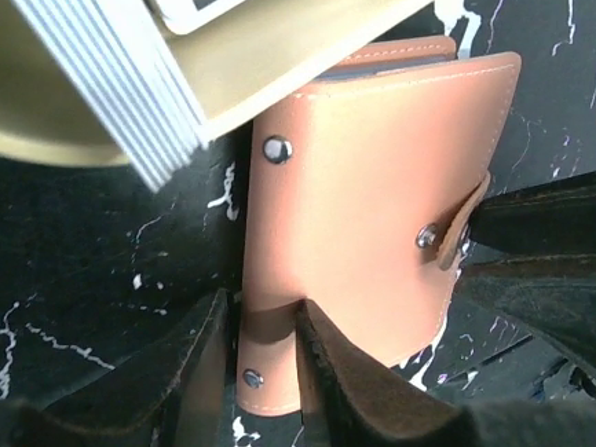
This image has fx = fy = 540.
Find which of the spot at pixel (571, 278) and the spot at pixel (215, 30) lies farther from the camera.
I'd go with the spot at pixel (571, 278).
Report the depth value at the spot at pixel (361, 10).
Its depth is about 84 millimetres.
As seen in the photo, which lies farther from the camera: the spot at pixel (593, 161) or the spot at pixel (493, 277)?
The spot at pixel (593, 161), it's more distant.
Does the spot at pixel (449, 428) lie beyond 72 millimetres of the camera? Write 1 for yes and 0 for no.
0
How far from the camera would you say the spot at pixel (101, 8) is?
Approximately 45 millimetres.
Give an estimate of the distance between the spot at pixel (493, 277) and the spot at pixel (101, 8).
128 millimetres
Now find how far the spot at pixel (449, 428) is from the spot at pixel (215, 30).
Estimated: 77 millimetres.
